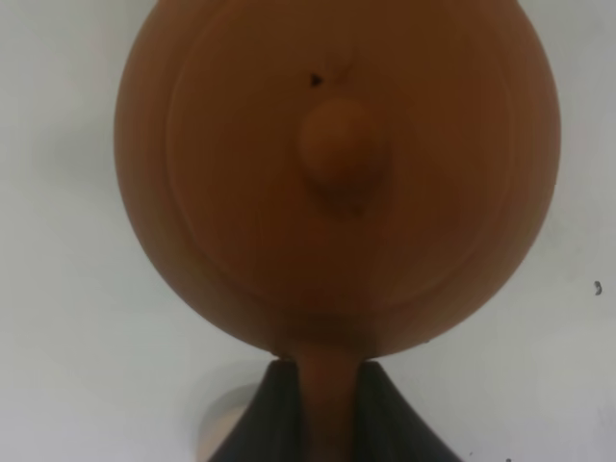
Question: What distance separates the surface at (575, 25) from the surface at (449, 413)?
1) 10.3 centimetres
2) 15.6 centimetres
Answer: 2)

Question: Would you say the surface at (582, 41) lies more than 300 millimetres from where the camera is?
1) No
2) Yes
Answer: 1)

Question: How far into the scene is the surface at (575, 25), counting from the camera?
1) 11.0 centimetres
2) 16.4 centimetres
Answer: 2)

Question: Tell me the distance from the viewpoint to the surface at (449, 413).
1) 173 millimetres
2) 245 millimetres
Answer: 2)

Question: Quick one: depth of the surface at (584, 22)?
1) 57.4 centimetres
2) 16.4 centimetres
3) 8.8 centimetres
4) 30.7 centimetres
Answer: 2)

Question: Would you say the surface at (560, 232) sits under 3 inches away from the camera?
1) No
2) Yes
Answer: 1)

